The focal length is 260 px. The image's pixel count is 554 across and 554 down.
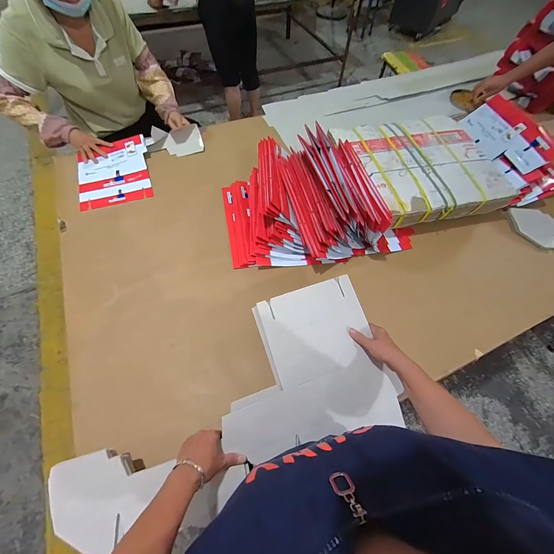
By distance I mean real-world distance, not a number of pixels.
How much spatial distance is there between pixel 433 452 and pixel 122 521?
55.8 cm

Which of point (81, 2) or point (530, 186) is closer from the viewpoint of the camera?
point (81, 2)

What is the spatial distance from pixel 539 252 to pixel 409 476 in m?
1.112

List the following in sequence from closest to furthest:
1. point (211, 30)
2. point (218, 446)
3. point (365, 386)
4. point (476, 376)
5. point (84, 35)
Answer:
point (218, 446) < point (365, 386) < point (84, 35) < point (476, 376) < point (211, 30)

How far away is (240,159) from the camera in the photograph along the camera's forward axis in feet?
3.379

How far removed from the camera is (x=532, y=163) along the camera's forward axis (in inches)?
36.84

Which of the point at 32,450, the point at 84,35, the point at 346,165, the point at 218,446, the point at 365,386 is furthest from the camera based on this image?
the point at 32,450

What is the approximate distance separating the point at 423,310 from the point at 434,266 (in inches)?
8.88

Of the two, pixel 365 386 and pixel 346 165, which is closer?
pixel 365 386

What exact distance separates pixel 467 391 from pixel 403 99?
1.541 m

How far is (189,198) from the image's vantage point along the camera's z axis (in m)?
0.952

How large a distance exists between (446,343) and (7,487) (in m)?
2.021

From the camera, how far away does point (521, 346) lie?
1562 mm

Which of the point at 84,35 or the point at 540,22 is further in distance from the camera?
the point at 540,22

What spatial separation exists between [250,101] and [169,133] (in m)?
1.789

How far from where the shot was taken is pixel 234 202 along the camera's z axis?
919 mm

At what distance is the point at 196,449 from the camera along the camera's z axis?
0.478 m

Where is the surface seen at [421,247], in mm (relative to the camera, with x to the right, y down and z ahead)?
(556, -113, 1004)

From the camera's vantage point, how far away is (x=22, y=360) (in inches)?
54.92

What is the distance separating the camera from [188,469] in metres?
0.426

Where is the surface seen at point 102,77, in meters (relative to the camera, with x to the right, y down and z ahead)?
(-0.691, -0.789, 1.033)

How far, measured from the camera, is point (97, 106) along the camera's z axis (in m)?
1.102

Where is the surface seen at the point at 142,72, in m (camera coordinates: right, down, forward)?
(-0.574, -0.871, 1.112)
